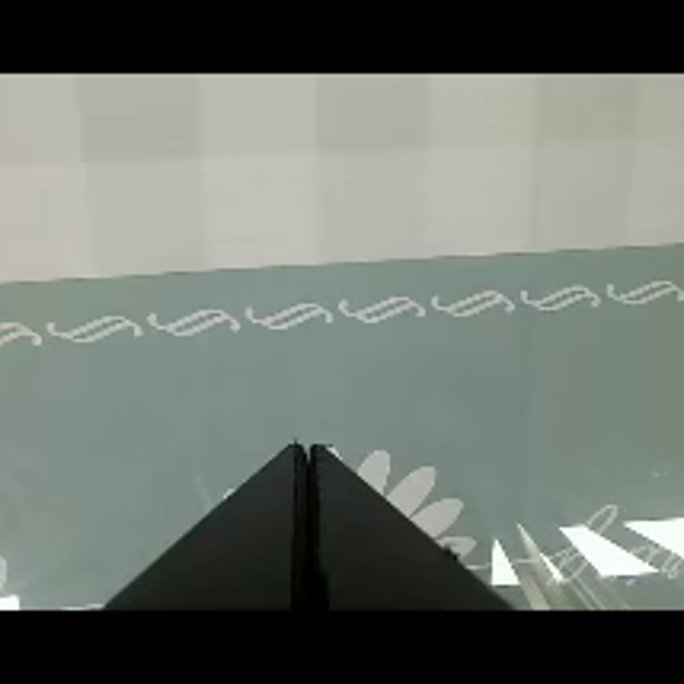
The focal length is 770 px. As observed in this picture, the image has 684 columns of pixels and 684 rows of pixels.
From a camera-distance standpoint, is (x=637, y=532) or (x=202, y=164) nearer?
(x=202, y=164)

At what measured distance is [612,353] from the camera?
0.309 meters

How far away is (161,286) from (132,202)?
1.19 inches

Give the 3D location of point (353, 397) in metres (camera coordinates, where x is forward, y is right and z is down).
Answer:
(0.295, 0.004, 0.021)

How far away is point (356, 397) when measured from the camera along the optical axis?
29.5 cm

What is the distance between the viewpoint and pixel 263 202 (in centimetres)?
26.8

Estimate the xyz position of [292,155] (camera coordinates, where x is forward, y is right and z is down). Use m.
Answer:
(0.265, -0.017, -0.064)

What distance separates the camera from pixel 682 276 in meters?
0.305

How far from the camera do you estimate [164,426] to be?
0.934 feet

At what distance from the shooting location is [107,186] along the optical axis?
0.844 ft

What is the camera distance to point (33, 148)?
0.250 m

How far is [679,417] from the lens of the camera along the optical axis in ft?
1.058

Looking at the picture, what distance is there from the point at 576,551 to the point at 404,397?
10.8 centimetres

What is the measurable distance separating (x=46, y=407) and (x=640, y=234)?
0.231 meters

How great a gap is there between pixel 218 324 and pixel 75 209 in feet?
0.207

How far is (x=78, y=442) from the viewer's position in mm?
281

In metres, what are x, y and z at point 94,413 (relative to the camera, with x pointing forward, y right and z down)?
(0.279, -0.091, 0.026)

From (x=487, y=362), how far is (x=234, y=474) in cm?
10.7

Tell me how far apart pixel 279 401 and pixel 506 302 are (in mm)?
94
